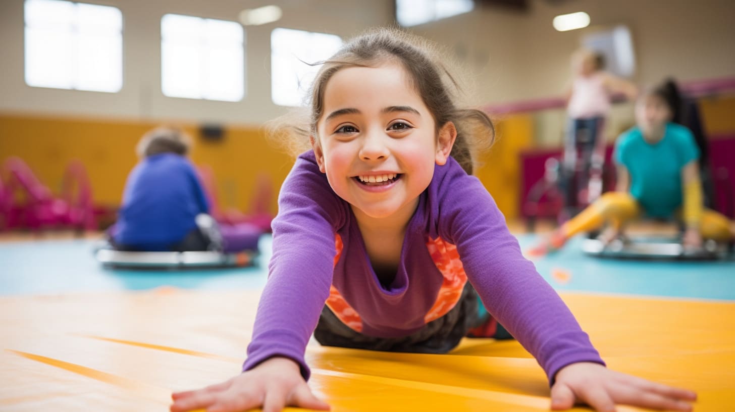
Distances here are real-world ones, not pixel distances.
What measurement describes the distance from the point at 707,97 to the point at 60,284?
20.1 feet

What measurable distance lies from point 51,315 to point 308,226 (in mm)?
1340

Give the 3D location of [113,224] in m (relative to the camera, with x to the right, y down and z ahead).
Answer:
(-3.51, 0.25, 9.24)

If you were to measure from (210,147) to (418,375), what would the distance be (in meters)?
10.0

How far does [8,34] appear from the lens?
10164 millimetres

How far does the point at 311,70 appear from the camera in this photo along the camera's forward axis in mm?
1384

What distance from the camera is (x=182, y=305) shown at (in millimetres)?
2434

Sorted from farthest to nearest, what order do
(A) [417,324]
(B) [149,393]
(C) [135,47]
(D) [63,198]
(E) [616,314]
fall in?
(C) [135,47]
(D) [63,198]
(E) [616,314]
(A) [417,324]
(B) [149,393]

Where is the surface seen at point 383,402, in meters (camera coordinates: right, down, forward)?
(0.02, 0.30, 1.01)

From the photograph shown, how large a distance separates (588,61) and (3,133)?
7857 mm

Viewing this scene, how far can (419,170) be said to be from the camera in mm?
1188

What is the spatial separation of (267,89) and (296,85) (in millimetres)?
11371

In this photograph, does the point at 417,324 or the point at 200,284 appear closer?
the point at 417,324

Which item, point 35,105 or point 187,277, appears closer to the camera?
point 187,277

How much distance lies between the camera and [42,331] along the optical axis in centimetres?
181

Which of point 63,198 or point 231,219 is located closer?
point 231,219

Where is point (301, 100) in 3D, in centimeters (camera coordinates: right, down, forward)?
(-14, -23, 145)

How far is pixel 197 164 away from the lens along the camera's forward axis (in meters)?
10.7

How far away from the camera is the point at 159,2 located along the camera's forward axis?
11.6 meters

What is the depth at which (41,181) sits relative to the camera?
9594 millimetres

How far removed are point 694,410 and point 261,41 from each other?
40.5 feet

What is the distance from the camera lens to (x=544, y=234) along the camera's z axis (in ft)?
24.7

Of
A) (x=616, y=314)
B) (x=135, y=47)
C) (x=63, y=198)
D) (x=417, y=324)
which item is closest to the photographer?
(x=417, y=324)
